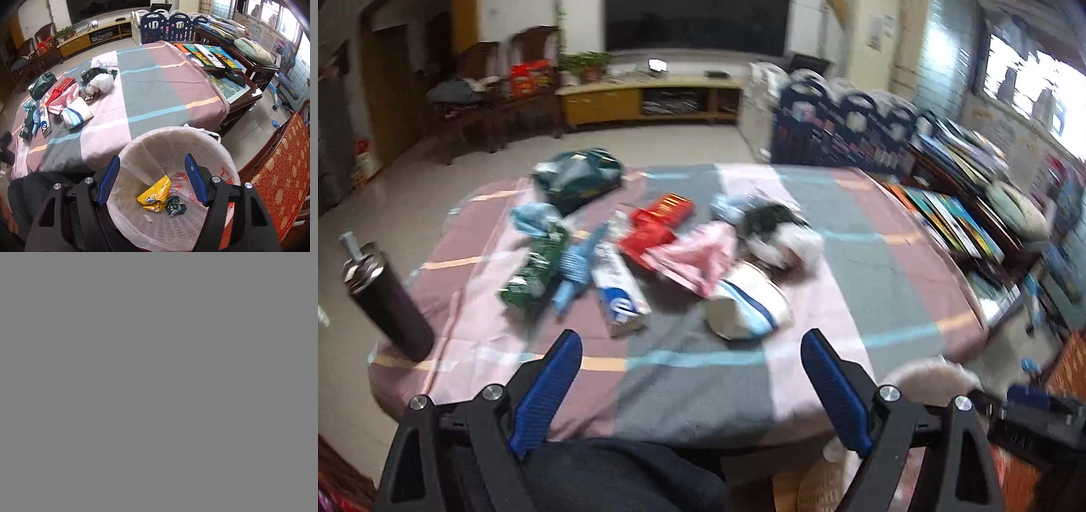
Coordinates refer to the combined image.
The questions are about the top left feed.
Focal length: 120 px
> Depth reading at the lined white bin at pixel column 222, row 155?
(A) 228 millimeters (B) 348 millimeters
(A) 228 millimeters
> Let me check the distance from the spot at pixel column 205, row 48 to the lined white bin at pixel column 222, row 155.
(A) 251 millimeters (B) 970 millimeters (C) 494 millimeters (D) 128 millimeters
(C) 494 millimeters
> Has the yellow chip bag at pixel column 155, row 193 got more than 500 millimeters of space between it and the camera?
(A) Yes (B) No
(B) No
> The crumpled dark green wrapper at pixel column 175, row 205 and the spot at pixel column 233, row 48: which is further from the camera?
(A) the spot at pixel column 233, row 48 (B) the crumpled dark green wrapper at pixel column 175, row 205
(A) the spot at pixel column 233, row 48
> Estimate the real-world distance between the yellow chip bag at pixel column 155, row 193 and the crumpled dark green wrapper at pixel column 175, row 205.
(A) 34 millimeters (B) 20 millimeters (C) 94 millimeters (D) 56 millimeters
(C) 94 millimeters
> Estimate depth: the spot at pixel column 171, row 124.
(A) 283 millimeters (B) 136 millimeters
(A) 283 millimeters
